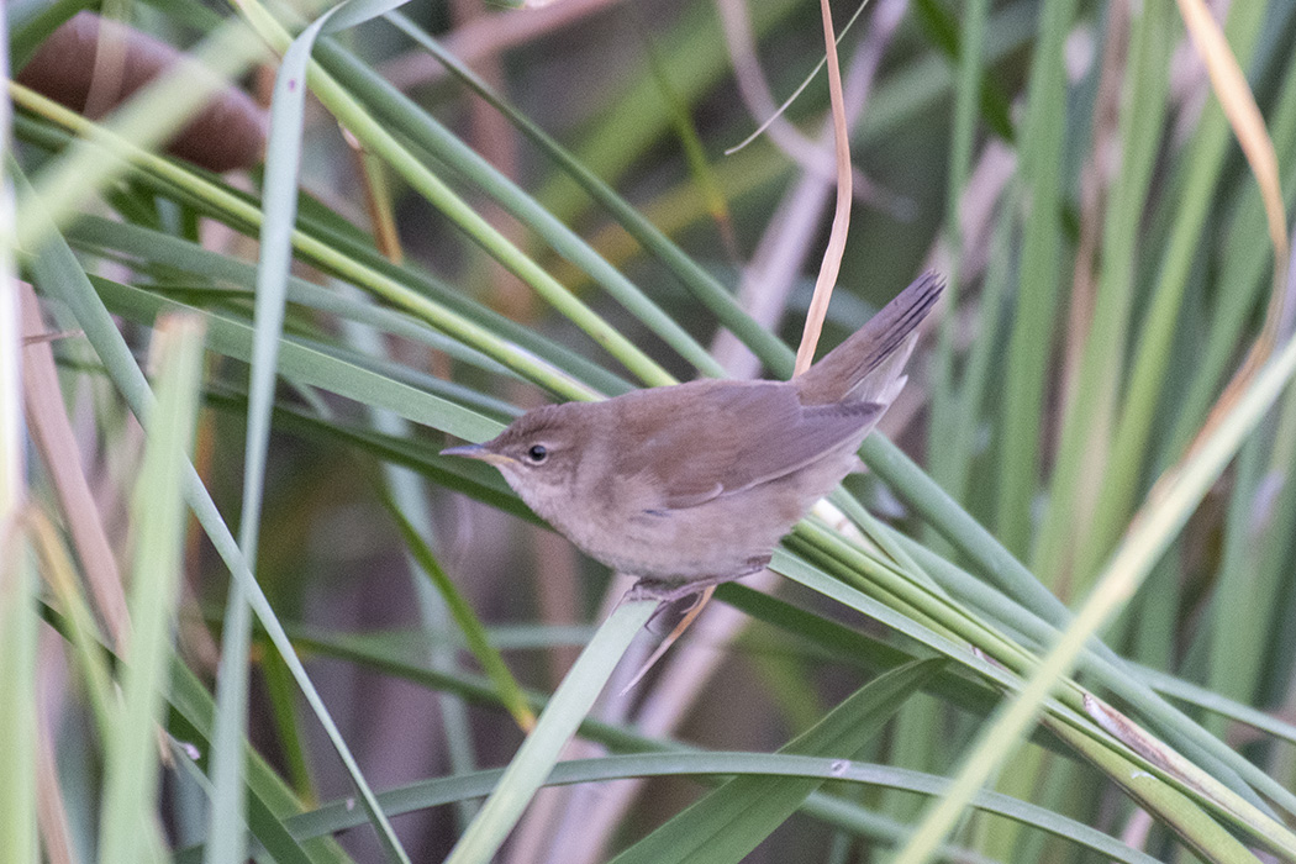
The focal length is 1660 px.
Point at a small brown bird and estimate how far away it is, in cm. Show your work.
Location: (706, 456)
Edge pixels: (540, 515), (901, 386)
Size in the image = √((901 − 540)² + (515 − 386)²) = 383 px
True size ≈ 9.3 cm
Distance from the camera = focal length × true size / size in the image = 1660 × 9.3 / 383 = 40.3 cm
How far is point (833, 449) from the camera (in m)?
0.397
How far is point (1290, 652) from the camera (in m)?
0.415
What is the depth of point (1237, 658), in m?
0.391
